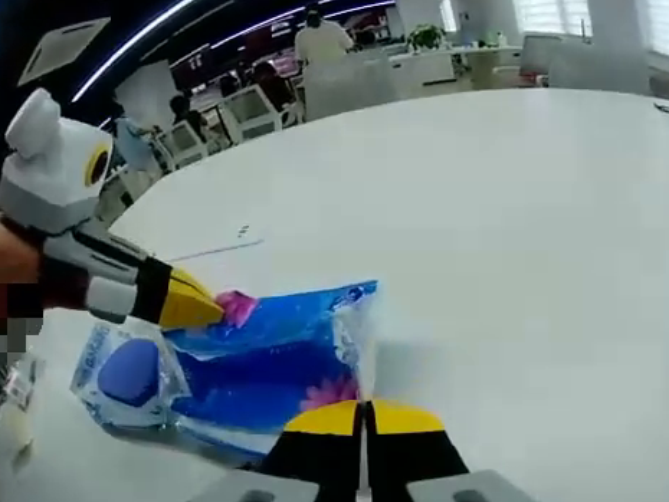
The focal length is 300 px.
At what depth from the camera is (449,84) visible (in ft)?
14.52

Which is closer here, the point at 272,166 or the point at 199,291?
the point at 199,291

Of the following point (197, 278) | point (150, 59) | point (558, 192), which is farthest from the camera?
point (150, 59)

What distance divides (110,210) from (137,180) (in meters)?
1.05

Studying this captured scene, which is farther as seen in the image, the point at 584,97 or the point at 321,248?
the point at 584,97

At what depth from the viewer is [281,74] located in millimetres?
2794

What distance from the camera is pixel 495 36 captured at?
2271 millimetres

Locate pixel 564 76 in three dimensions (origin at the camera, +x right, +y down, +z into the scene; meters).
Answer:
(0.845, -0.677, 0.748)

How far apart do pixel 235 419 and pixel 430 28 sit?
11.881 ft

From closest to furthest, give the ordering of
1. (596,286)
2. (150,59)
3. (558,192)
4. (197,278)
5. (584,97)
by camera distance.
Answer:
1. (596,286)
2. (558,192)
3. (197,278)
4. (584,97)
5. (150,59)

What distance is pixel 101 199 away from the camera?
3827 mm

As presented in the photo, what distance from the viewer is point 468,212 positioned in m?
0.28

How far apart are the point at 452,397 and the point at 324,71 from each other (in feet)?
4.99

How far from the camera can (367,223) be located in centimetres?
32.0

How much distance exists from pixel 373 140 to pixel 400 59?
2688 millimetres

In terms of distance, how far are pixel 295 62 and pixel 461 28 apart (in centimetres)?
377.6

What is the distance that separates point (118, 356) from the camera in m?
0.25

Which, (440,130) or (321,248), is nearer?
(321,248)

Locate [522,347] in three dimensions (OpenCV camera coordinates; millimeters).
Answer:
(119, 61, 159)

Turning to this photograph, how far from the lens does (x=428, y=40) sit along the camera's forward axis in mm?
2566

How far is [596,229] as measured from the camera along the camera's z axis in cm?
20.6

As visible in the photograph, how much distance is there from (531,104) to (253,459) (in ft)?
2.57

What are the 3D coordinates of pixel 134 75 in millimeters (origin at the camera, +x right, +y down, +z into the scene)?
(-3797, -3289, 4016)
